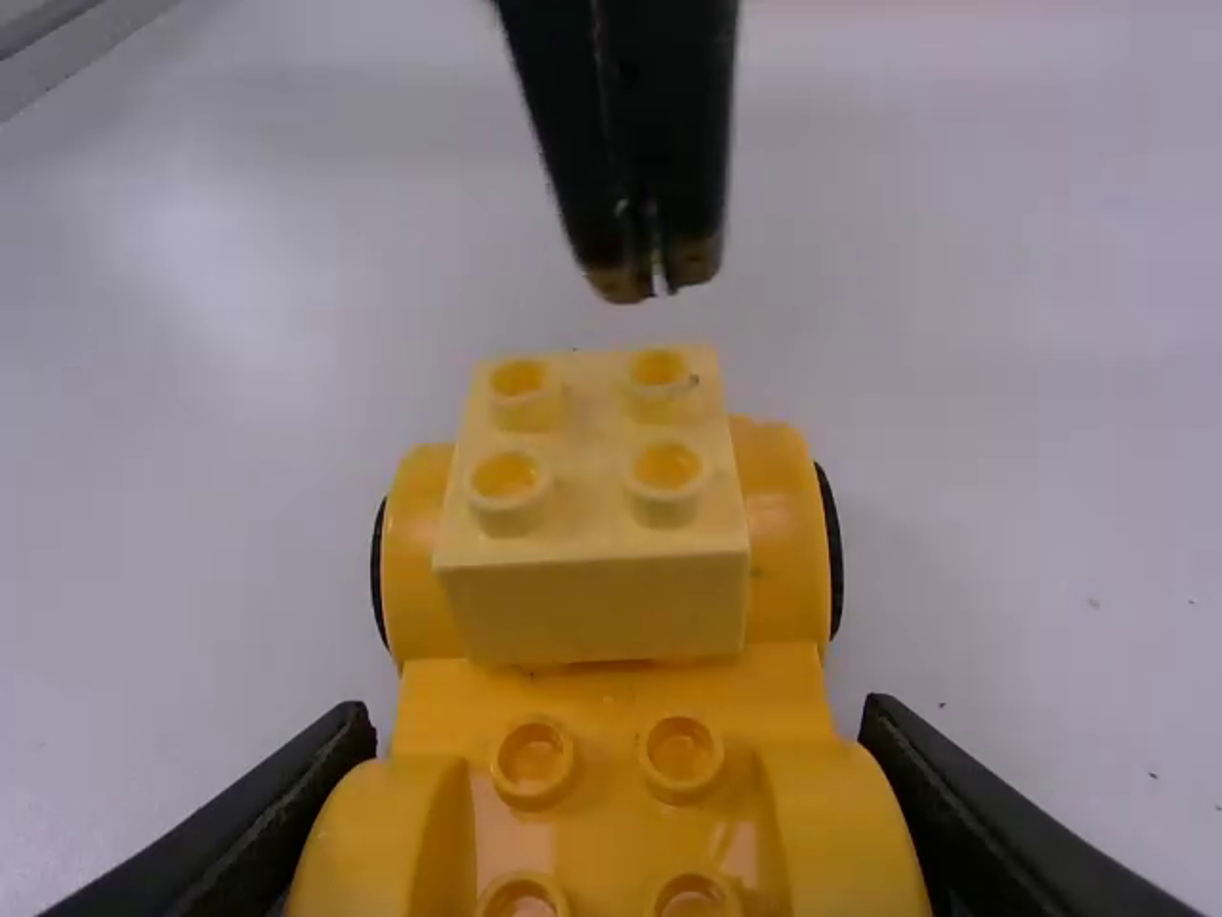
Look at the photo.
The span of the pale yellow block from edge to edge is 1.3 inches.
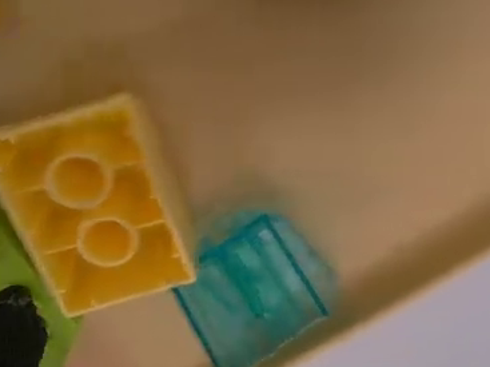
The span of the teal block @ (255, 294) from edge to edge is 1.4 inches.
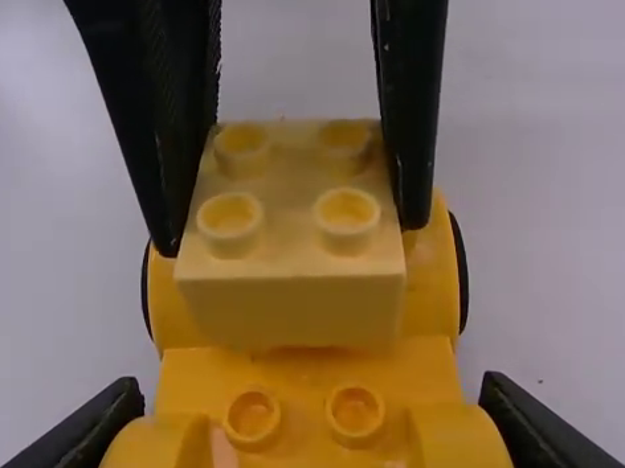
The span of the pale block from edge to edge is 1.3 inches.
